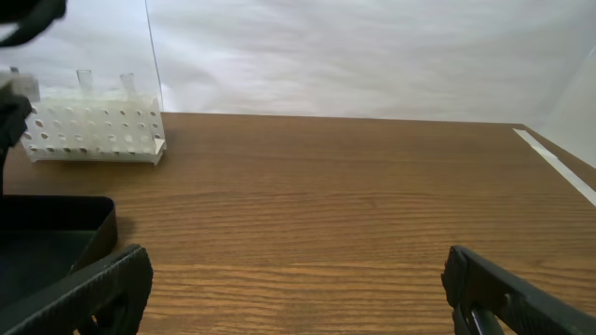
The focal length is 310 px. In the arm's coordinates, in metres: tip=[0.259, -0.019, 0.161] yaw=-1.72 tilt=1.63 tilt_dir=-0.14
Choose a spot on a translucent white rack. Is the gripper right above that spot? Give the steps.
Translucent white rack: at (88, 128)
Going straight down, the gripper lands: below the image
Offset right in the image ~ -0.303 m
Offset up in the image ~ 0.295 m
Image right, in the arm's axes = (cos(yaw), sin(yaw)) = (cos(-1.72), sin(-1.72)) = (-0.149, -0.989)
Image up, in the arm's axes = (-sin(yaw), cos(yaw)) = (0.989, -0.149)
Move = offset right * image right + offset up * image up = -0.303 * (-0.149, -0.989) + 0.295 * (0.989, -0.149) = (0.337, 0.256) m
Goal = tip + move = (0.259, -0.019) + (0.337, 0.256) = (0.596, 0.237) m
Length of the move = sqrt(0.337**2 + 0.256**2) = 0.423 m
Lined up (within 0.02 m)? 0.423 >= 0.02, so no
